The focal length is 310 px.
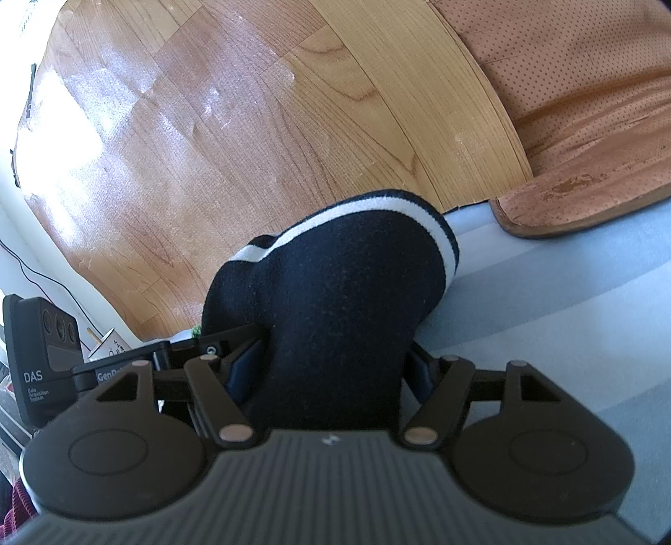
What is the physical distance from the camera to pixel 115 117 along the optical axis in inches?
10.63

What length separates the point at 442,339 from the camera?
0.577 ft

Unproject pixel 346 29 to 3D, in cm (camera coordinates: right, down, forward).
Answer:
(1.0, -18.7, 18.8)

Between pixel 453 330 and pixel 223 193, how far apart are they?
10.16 inches

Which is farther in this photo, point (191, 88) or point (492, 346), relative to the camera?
point (191, 88)

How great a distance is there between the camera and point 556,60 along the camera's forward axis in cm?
15.1

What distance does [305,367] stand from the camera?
3.70 inches

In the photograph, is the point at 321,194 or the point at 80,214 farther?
the point at 80,214

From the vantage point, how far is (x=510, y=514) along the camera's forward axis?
32 millimetres

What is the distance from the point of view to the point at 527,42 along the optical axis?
152 millimetres

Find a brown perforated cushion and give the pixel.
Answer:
[587, 105]

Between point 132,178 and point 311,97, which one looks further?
point 132,178

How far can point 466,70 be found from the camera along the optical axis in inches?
7.12

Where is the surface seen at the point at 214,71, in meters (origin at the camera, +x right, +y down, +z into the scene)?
(-0.109, -0.184, 0.230)

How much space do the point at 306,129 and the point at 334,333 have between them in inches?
8.30

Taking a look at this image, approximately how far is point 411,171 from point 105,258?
0.480 metres

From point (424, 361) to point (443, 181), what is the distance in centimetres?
18.8

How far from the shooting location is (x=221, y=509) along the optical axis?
36 mm
